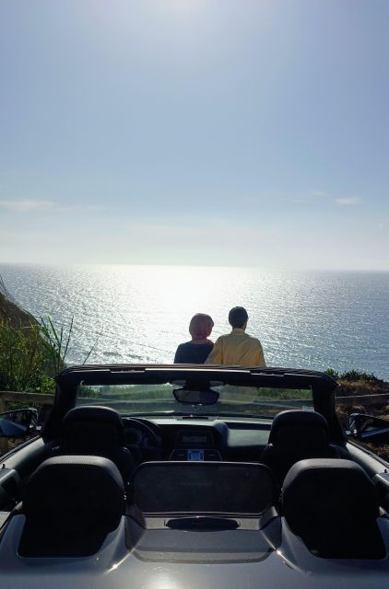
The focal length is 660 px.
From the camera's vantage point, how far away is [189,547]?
2125 mm

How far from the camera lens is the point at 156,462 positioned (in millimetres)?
2498

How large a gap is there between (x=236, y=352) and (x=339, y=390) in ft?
31.3

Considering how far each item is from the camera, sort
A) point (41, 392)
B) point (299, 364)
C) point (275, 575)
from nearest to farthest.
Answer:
point (275, 575)
point (41, 392)
point (299, 364)

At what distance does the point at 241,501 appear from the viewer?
249cm

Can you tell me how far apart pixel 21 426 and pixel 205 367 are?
1.07 m

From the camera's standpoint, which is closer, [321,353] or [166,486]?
[166,486]

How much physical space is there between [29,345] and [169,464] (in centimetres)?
887

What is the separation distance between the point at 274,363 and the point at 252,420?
53.5m

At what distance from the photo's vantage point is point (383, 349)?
71.6 meters

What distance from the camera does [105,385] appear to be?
3.42 metres

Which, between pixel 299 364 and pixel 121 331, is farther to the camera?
pixel 121 331

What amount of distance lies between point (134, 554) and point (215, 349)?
4361mm

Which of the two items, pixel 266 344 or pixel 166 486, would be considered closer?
pixel 166 486

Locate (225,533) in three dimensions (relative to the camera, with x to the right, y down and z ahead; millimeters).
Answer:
(105, 810, 2240)

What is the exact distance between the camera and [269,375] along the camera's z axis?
10.4 ft

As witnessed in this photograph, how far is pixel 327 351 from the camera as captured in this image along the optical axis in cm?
6731

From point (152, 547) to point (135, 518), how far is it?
0.79 ft

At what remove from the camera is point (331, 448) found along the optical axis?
347 centimetres

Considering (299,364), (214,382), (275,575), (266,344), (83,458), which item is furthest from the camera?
(266,344)

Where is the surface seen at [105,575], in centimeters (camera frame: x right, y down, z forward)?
(-26, 83, 195)

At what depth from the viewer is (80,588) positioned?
188 centimetres

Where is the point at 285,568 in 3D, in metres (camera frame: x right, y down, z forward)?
(0.27, 0.83, 2.00)
